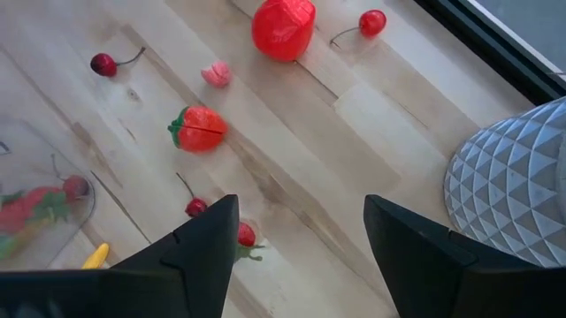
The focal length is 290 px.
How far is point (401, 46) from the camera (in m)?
0.29
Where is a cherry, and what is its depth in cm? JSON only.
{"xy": [103, 64], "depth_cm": 28.7}
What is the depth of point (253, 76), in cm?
29.4
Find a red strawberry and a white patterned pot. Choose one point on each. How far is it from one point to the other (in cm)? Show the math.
Red strawberry: at (199, 129), depth ≈ 25.1 cm
White patterned pot: at (517, 189), depth ≈ 17.1 cm
Gap in the image plane ≈ 21.7 cm
Depth gap = 25.1 - 17.1 = 8.0 cm
Total distance = √(gap in the image plane² + depth gap²) = √(21.7² + 8.0²) = 23.1 cm
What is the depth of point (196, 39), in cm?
30.4
